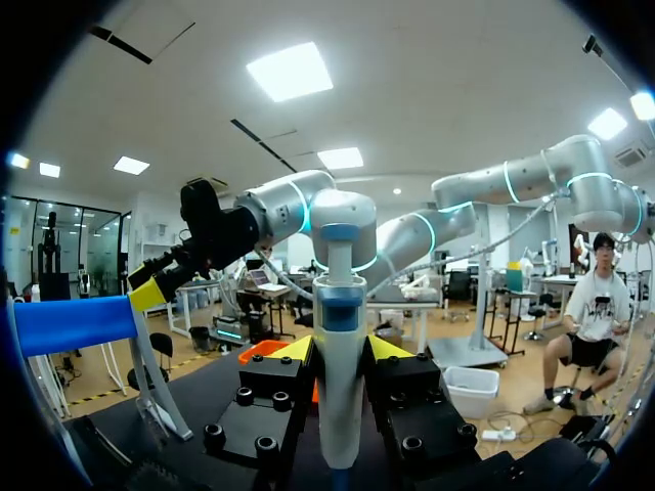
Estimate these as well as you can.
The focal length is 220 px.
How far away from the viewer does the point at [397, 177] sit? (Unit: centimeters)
357.8
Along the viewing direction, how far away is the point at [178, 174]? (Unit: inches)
112.3
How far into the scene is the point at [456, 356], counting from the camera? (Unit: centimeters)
179.2
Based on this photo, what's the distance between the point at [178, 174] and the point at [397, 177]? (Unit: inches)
153.8
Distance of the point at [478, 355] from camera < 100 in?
Yes.
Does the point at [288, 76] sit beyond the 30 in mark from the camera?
Yes.
